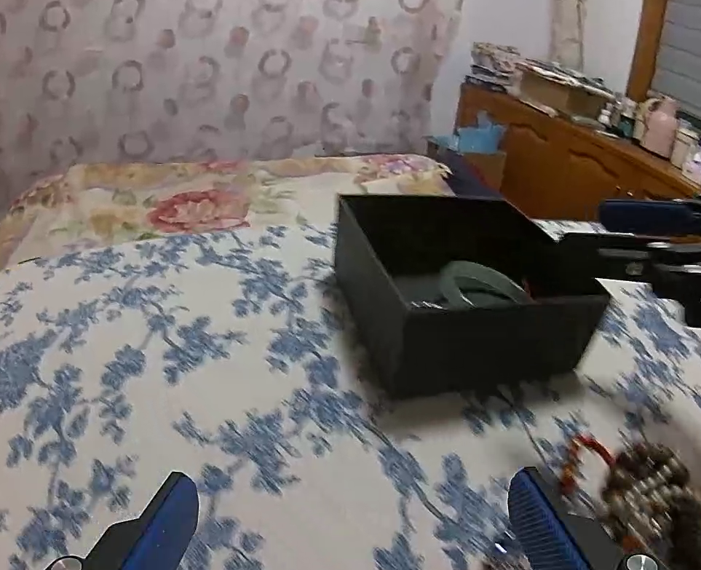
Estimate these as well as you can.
Check if point (196, 277) is closer to camera than point (188, 143). Yes.
which one is more distant point (388, 186) or point (165, 528) I think point (388, 186).
Point (636, 437) — depth? Somewhere near 20 cm.
Quick sanity check: point (263, 65) more than 400 cm out from the camera? No.
Find the depth of point (482, 21). The camera is 200 cm from point (482, 21).
